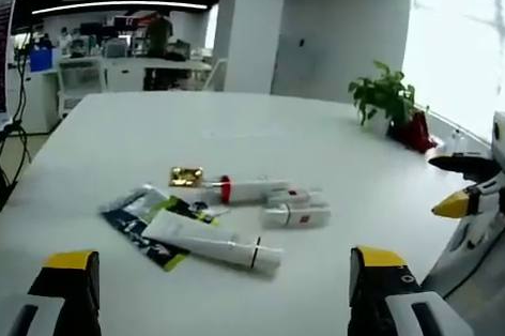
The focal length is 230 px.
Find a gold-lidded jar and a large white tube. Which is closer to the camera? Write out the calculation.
Gold-lidded jar: pixel (186, 174), depth ≈ 45.3 cm
Large white tube: pixel (211, 242), depth ≈ 27.7 cm
Comparison: 27.7 < 45.3
Closer to the camera: large white tube
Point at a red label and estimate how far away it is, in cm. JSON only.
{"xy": [296, 214], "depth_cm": 34.1}
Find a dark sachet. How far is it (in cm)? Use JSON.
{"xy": [139, 216], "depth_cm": 32.4}
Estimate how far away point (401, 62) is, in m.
1.84
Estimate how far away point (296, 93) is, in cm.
351.5
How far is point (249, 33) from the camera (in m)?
2.74
